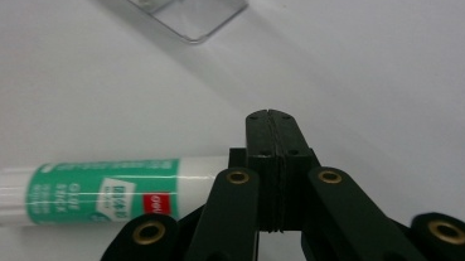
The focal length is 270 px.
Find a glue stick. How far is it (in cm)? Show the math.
Position in the image: (96, 192)
Edges: (105, 162), (108, 221)
Apparent span = sqrt((108 - 105)**2 + (221 - 162)**2) = 59 px
Actual span ~ 2.5 cm
Distance = focal length * actual span / apparent span = 270 * 2.5 / 59 = 11.4 cm
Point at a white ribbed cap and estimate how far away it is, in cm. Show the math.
Position in the image: (5, 192)
Edges: (10, 169), (10, 225)
Apparent span = 225 - 169 = 56 px
Actual span ~ 2.3 cm
Distance = focal length * actual span / apparent span = 270 * 2.3 / 56 = 11.1 cm
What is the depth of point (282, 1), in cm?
20.4
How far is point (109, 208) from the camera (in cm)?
11.1
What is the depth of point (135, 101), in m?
0.15
